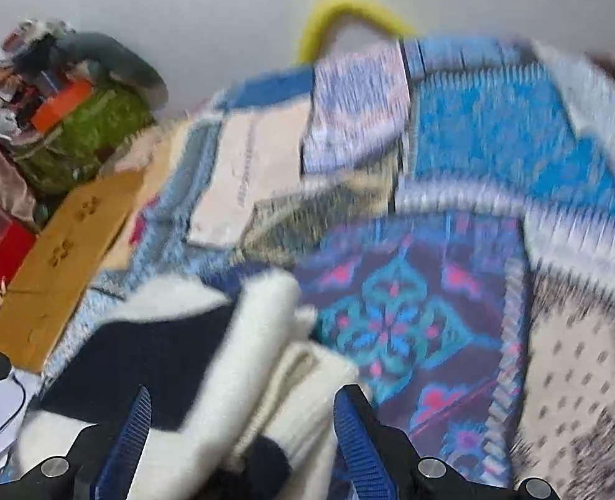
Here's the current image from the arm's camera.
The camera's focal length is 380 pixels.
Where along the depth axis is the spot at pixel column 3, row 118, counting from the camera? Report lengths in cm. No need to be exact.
134
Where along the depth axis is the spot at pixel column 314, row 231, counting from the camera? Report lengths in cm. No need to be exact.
40
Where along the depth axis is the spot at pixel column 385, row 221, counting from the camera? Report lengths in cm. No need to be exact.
35
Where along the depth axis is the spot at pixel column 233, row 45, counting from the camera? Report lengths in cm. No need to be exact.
136
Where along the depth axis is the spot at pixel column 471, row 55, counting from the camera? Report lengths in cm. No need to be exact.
51
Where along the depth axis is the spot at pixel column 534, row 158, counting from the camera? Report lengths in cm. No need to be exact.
38
